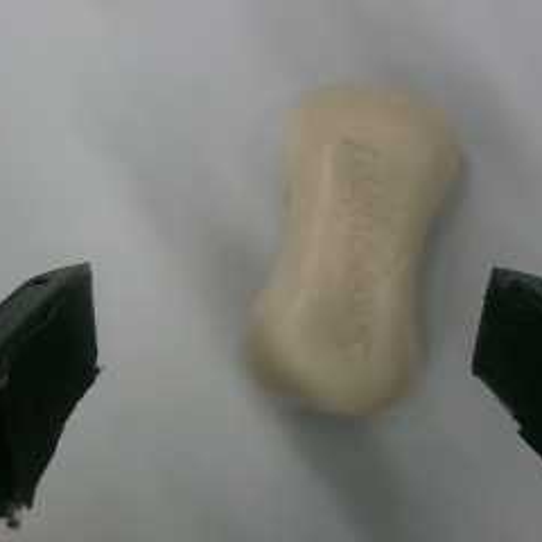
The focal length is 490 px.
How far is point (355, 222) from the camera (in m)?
0.13
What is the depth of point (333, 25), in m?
0.16
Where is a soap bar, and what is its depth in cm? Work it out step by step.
Location: (351, 296)
Endpoints: (317, 406), (386, 91)
Apparent size = √((386 - 317)² + (406 - 91)²) = 322 px
Actual size ≈ 9.3 cm
Distance from the camera = focal length × actual size / apparent size = 490 × 9.3 / 322 = 14.2 cm
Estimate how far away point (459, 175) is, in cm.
16.1
